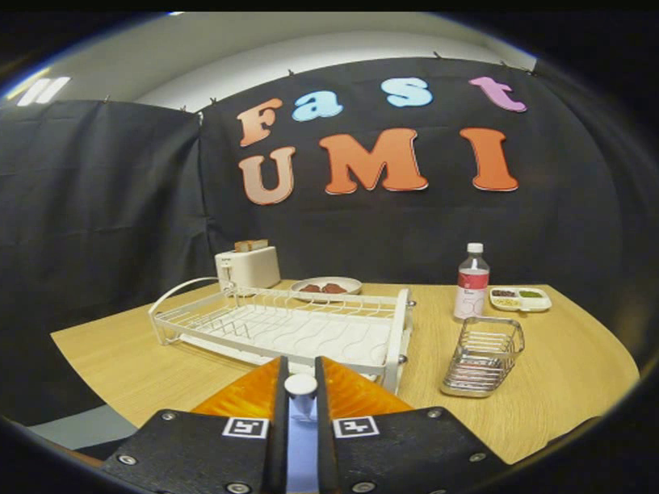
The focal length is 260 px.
<question>What's the z-distance of the white dish rack at pixel (287, 327) from the camera? Use m. Digits only.</question>
<answer>0.494</answer>
<question>Give me the range from the camera to pixel (157, 153). Use m. Digits only.</question>
<answer>1.044</answer>
<question>Tell me the distance from the viewpoint to the orange plate at pixel (247, 392). Use m. Digits only.</question>
<answer>0.092</answer>
<question>The wooden bench at pixel (150, 363) vs pixel (182, 195), which is nearer the lens?</question>
<answer>wooden bench at pixel (150, 363)</answer>
<question>How much more depth does pixel (150, 182) have than pixel (102, 385)? Use m. Digits only.</question>
<answer>0.795</answer>
<question>For this image, determine the depth of pixel (433, 183). Use m. Digits only.</question>
<answer>0.812</answer>
<question>Pixel (248, 104) and pixel (493, 136): which one is nearer to the camera?</question>
<answer>pixel (493, 136)</answer>
<question>Roughly how far is the white dish rack at pixel (287, 327) from pixel (493, 136) in the actual scene? Use m. Digits only.</question>
<answer>0.932</answer>
